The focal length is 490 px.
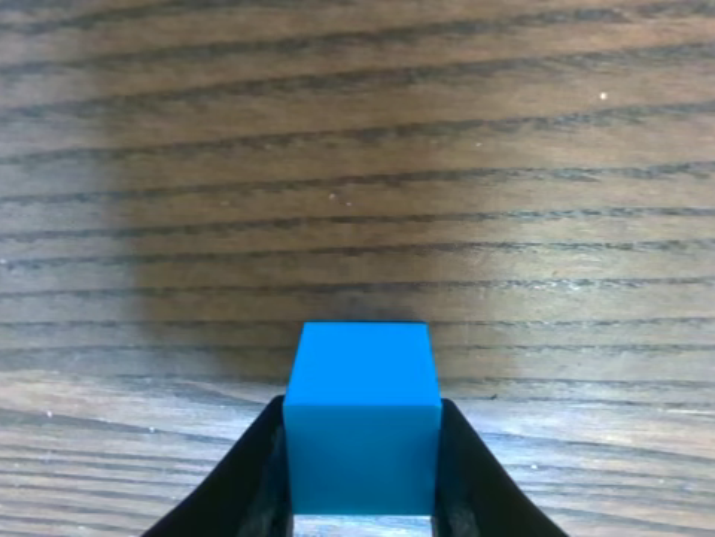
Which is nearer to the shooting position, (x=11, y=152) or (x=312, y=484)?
(x=312, y=484)

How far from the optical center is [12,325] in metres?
0.107

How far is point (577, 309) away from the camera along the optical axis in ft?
0.327

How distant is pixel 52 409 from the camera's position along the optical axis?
11.5 cm

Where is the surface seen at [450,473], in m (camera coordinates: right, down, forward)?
(0.014, 0.031, 0.074)

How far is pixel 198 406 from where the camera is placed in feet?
0.372

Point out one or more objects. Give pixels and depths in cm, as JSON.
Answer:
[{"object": "blue cube", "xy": [362, 372], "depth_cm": 8.7}]

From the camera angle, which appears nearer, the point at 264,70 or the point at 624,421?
the point at 264,70

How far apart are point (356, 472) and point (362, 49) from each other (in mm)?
72

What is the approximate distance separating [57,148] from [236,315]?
0.047 m

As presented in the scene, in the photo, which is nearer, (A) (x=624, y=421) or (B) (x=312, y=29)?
(B) (x=312, y=29)

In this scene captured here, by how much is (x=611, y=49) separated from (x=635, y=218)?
1.23 inches

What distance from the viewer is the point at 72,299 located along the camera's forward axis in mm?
104

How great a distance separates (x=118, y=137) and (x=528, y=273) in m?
0.084

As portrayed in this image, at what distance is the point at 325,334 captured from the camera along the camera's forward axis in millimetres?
98

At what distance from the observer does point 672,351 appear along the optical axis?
102 millimetres

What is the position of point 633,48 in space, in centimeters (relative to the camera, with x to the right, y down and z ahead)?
(4.7, -3.7, 8.2)

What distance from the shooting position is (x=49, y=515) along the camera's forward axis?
0.129 metres
